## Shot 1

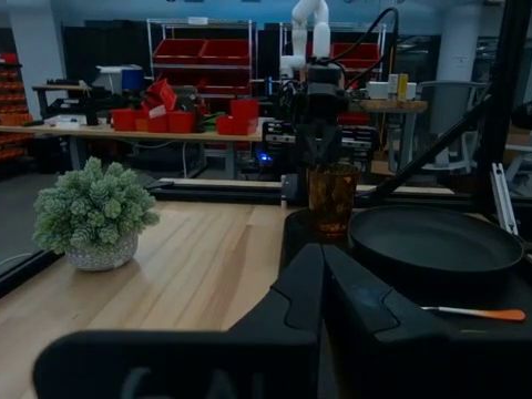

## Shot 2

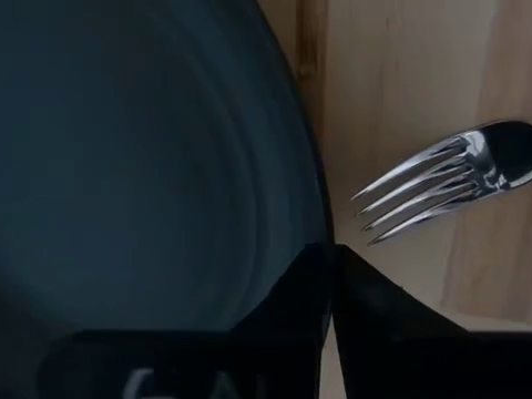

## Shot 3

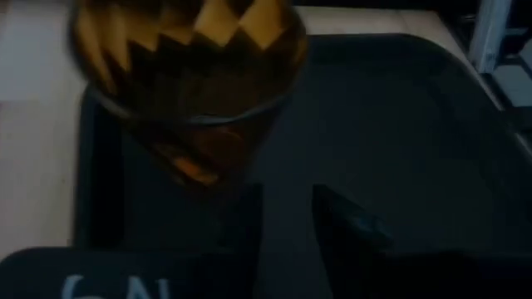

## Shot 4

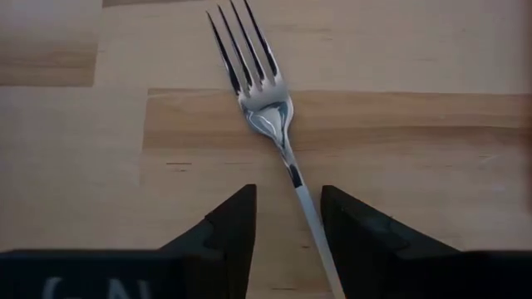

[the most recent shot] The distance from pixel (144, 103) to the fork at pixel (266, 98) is 6 cm.
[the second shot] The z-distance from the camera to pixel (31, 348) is 19 cm.
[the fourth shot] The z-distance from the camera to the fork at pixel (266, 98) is 12 cm.
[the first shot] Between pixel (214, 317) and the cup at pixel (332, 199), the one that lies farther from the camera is the cup at pixel (332, 199).
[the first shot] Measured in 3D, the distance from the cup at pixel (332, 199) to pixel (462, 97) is 231 cm.
